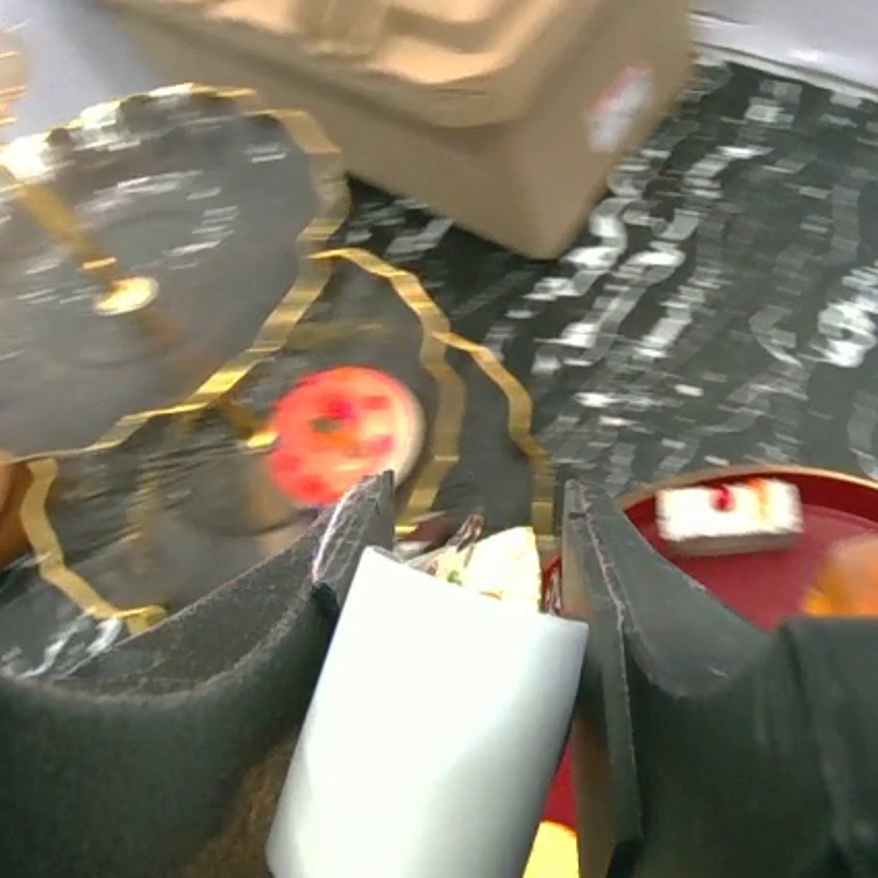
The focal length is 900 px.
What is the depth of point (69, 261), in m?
0.342
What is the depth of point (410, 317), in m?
0.431
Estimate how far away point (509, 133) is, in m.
0.483
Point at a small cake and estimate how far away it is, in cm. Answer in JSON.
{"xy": [732, 517], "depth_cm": 44.6}
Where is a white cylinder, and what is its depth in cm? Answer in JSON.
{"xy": [428, 753], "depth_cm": 9.1}
